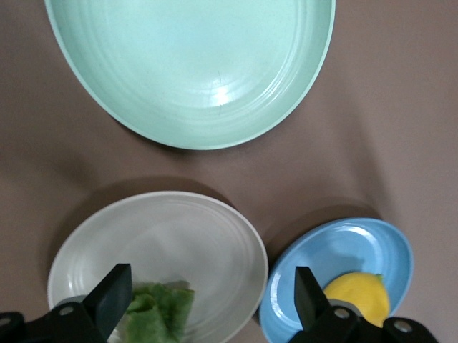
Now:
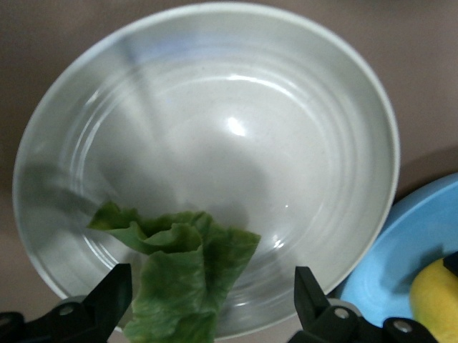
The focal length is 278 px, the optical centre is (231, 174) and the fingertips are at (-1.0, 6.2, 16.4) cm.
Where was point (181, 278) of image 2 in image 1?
[148, 326]
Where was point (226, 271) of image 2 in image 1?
[178, 317]
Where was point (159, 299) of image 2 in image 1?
[138, 341]
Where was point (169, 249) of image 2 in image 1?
[138, 310]
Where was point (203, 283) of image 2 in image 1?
[163, 326]
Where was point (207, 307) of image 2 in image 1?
[170, 340]
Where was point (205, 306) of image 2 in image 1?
[167, 340]
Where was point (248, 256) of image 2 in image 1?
[188, 306]
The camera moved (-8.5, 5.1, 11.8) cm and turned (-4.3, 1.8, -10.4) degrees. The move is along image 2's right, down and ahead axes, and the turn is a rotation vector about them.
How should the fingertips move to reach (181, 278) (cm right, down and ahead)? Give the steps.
Match in image 1: (148, 326)
Lens distortion: small
Corrected for the turn = (148, 326) rotated by (4.3, -1.8, 10.4) degrees = (118, 284)
Disparity in x = 118 - 181 = -63 px
Pixels from centre = 118 - 231 = -113 px
Depth = (focal length * move right - pixels from centre * move ahead) / disparity = (278 * (-8.5) - (-113) * 11.8) / (-63) = (-2363 - (-1333.4)) / (-63) = -1029.6 / (-63) = 16.3 cm
Right of the camera = (x - centre x) * depth / focal length = (181 - 231) * 16.3 / 278 = -2.9 cm
Down from the camera = (y - centre y) * depth / focal length = (278 - 174) * 16.3 / 278 = 6.1 cm
From the fingertips = (right, down, depth) - fingertips = (-2.9, 6.1, 16.3) - (-1.0, 6.2, 16.4) = (-1.9, -0.1, -0.1) cm
Is that point where the fingertips would close? yes
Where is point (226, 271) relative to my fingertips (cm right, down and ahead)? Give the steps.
Match in image 1: (178, 317)
Lens distortion: small
Corrected for the turn = (178, 317) rotated by (4.3, -1.8, 10.4) degrees = (148, 280)
Disparity in x = 148 - 226 = -78 px
Pixels from centre = 148 - 231 = -83 px
Depth = (focal length * move right - pixels from centre * move ahead) / disparity = (278 * (-8.5) - (-83) * 11.8) / (-78) = (-2363 - (-979.4)) / (-78) = -1383.6 / (-78) = 17.7 cm
Right of the camera = (x - centre x) * depth / focal length = (226 - 231) * 17.7 / 278 = -0.3 cm
Down from the camera = (y - centre y) * depth / focal length = (271 - 174) * 17.7 / 278 = 6.2 cm
From the fingertips = (right, down, depth) - fingertips = (-0.3, 6.2, 17.7) - (-1.0, 6.2, 16.4) = (0.7, 0.0, 1.3) cm
Is that point where the fingertips would close? maybe
